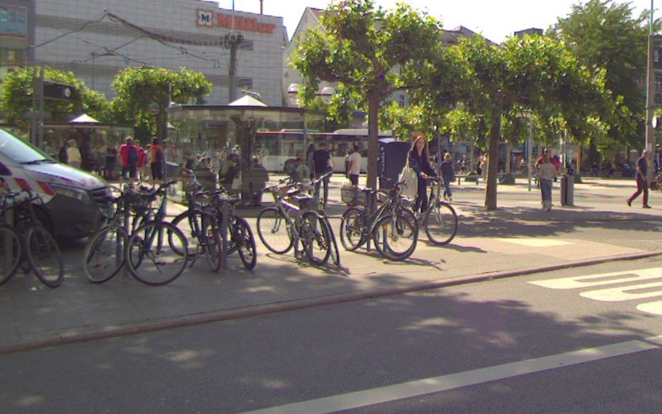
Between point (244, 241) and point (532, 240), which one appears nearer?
point (244, 241)

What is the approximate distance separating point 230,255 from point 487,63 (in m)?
11.4

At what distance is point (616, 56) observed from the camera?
53.0 meters

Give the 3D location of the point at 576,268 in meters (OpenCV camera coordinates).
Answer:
(3.35, 0.82, 8.80)

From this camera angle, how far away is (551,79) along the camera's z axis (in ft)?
58.9

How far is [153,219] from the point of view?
310 inches

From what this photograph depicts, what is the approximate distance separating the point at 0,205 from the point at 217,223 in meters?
2.39

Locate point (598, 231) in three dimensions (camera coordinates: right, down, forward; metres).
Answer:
(5.37, 0.49, 12.82)

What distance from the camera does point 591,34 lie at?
173 ft

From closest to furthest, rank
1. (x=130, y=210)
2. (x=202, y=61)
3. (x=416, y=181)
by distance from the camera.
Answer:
(x=130, y=210) < (x=416, y=181) < (x=202, y=61)

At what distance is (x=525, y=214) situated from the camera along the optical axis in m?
16.7

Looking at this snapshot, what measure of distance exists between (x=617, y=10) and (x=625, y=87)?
759cm

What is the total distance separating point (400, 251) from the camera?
9724mm

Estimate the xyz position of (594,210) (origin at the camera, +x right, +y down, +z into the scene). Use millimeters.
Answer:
(7177, 109, 17337)

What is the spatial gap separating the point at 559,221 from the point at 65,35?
5536 cm

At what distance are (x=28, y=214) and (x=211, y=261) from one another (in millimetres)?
2136

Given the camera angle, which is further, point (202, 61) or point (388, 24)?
point (202, 61)

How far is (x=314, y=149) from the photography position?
19.2 m

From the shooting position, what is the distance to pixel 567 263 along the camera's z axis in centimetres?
908

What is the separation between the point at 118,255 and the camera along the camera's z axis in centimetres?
836

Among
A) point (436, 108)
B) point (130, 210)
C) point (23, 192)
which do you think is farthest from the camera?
point (436, 108)

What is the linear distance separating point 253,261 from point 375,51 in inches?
369

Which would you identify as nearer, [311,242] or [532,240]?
[311,242]
